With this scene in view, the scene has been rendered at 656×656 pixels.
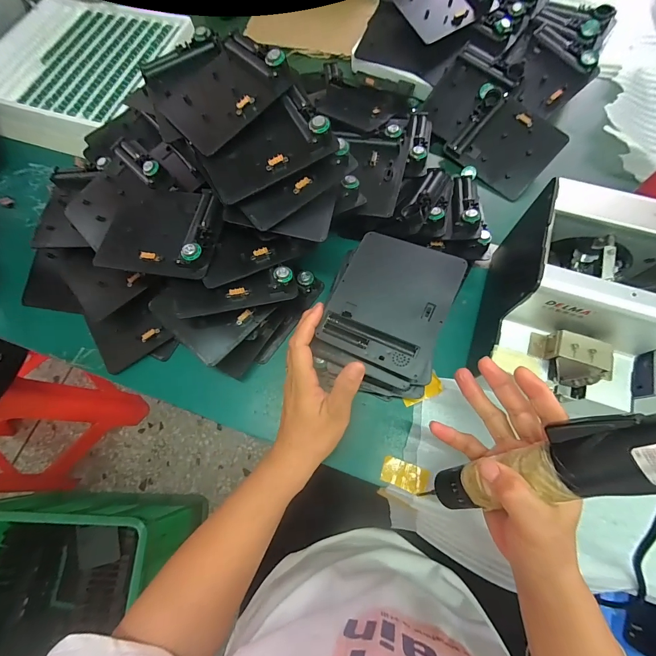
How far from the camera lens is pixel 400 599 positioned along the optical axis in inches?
11.94

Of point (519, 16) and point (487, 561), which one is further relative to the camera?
point (519, 16)

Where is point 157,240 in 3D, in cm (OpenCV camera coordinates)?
(-19.1, -9.9, 36.6)

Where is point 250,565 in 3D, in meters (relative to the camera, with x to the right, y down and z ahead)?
(-0.071, 0.219, 0.302)

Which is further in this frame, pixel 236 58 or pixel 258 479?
pixel 236 58

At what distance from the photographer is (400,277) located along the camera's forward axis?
33.4 cm

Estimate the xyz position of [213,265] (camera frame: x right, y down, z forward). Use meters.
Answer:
(-0.125, -0.069, 0.357)

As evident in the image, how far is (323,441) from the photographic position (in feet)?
0.996

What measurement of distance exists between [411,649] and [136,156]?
55.9cm

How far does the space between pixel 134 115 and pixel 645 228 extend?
2.039 feet

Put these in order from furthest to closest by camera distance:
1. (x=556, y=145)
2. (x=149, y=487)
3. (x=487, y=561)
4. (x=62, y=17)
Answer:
(x=149, y=487) → (x=62, y=17) → (x=556, y=145) → (x=487, y=561)

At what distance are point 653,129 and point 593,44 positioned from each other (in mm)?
163

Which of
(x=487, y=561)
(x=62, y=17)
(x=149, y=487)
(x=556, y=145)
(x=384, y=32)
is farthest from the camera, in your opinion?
(x=149, y=487)

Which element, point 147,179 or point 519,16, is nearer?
point 147,179

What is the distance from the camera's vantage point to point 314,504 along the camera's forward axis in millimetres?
477

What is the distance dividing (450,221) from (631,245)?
0.587 feet

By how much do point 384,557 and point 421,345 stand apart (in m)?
0.303

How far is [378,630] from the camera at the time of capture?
247mm

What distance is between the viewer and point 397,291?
1.087 feet

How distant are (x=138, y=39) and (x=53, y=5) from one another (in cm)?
19.5

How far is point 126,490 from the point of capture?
1041mm

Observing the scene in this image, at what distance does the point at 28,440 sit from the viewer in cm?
108.7

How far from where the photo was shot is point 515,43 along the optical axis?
500mm
